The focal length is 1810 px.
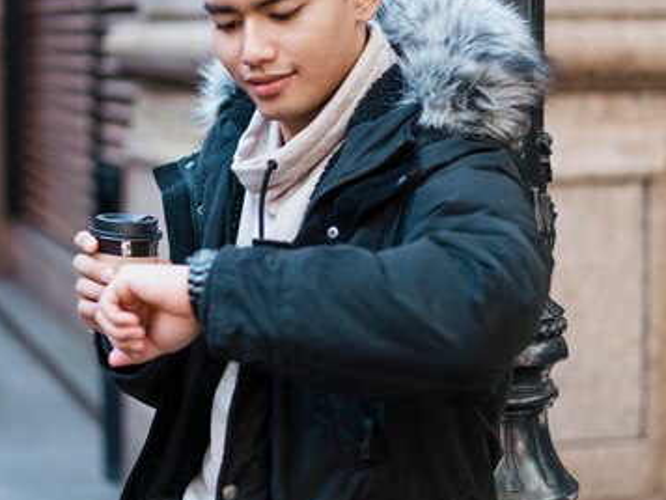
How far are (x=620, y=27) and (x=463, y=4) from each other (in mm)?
3468

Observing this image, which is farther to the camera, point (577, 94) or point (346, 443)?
point (577, 94)

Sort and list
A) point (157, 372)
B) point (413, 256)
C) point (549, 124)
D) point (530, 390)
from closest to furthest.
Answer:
1. point (413, 256)
2. point (157, 372)
3. point (530, 390)
4. point (549, 124)

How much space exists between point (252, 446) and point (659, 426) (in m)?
3.84

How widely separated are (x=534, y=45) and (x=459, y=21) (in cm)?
13

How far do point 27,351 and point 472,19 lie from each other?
8170 millimetres

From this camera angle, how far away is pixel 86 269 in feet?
7.92

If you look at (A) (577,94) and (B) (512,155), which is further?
(A) (577,94)

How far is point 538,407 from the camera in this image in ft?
11.1

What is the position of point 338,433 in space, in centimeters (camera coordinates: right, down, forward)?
(1, 24, 239)

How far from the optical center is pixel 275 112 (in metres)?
2.45

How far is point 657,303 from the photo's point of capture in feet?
19.7

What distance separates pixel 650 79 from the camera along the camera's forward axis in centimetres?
595

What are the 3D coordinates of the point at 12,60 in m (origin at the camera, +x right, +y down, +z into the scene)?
(-2.32, -1.37, 13.04)

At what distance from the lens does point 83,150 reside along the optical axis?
34.6ft

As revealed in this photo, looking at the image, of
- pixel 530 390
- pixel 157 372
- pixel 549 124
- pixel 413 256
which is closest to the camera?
pixel 413 256

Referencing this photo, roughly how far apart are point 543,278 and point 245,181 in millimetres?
494

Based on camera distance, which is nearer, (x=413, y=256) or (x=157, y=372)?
(x=413, y=256)

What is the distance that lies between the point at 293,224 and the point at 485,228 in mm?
371

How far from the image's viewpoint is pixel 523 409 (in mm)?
3363

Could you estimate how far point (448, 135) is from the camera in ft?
7.84

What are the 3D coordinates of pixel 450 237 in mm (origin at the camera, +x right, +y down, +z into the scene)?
(142, -15, 2197)

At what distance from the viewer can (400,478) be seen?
239 cm
